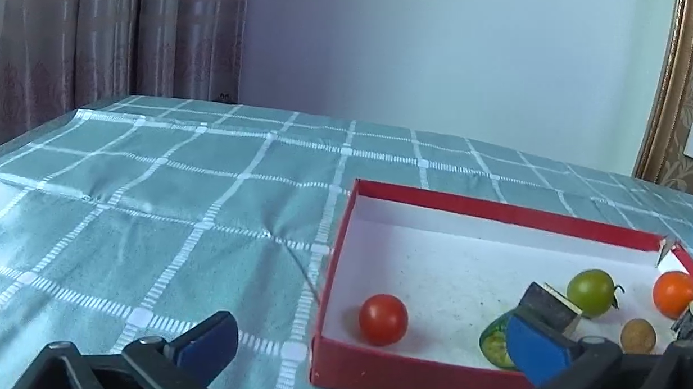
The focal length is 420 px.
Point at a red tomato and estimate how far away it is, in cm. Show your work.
Location: (383, 319)
Edge pixels: (358, 320), (408, 320)
Span in the image = 408 - 358 = 50 px
Actual span ~ 2.6 cm
Depth = focal length * actual span / span in the image = 420 * 2.6 / 50 = 21.8 cm
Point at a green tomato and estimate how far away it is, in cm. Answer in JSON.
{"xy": [590, 292], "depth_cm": 25.6}
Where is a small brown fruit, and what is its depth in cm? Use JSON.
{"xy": [638, 336], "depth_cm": 22.5}
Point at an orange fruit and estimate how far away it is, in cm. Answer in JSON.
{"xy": [675, 292], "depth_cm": 26.7}
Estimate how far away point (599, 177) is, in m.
0.628
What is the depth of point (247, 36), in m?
1.194
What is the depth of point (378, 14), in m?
1.076
